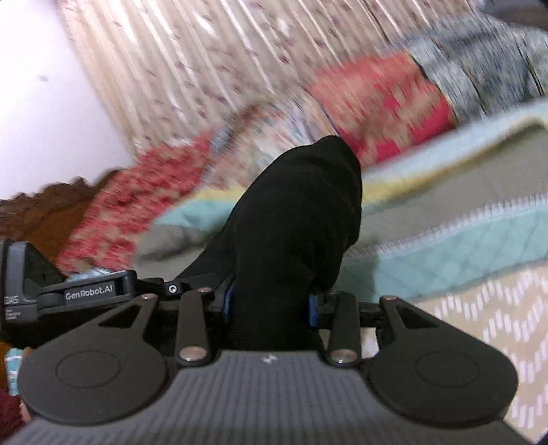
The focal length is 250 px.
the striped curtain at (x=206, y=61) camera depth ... 105.7 centimeters.
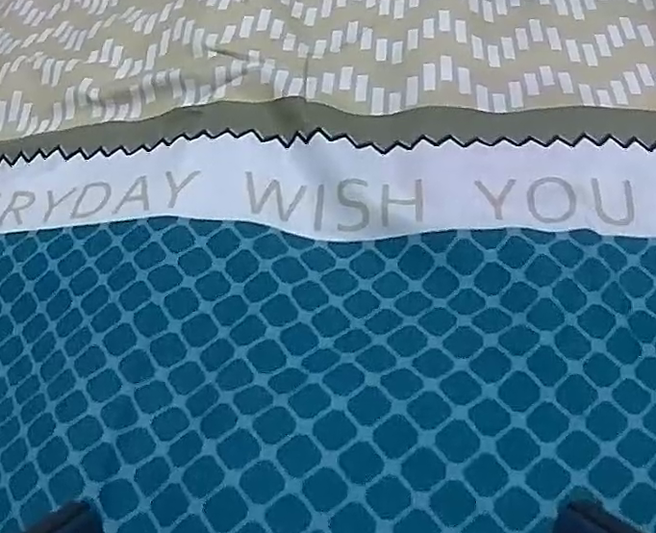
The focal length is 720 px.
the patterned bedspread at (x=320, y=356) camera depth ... 21.3 centimeters.
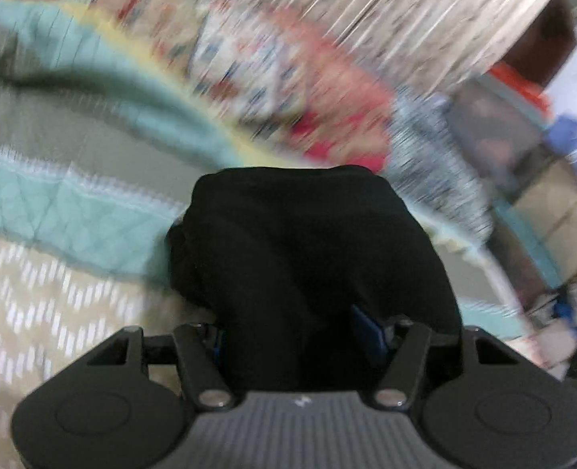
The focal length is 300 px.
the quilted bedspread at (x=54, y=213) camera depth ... 18.7 centimeters.
